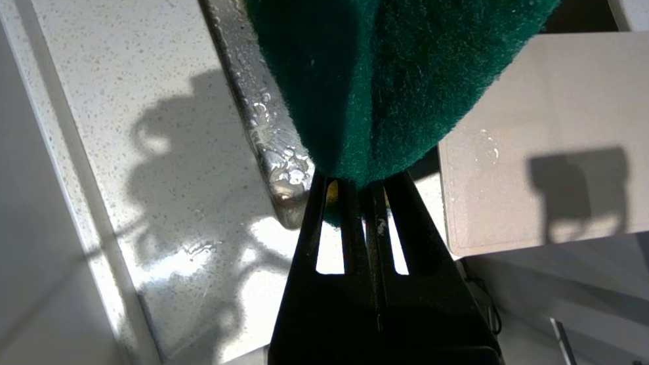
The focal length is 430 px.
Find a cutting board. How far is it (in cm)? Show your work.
Location: (578, 136)
Edge pixels: (558, 34), (587, 239)
Apparent span = √((587 - 558)² + (239 - 34)²) = 207 px
Actual span ≈ 21.8 cm
Distance = focal length × actual span / apparent span = 430 × 21.8 / 207 = 45.3 cm
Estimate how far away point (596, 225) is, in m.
0.447
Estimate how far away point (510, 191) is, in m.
0.427
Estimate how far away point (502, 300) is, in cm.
112.3
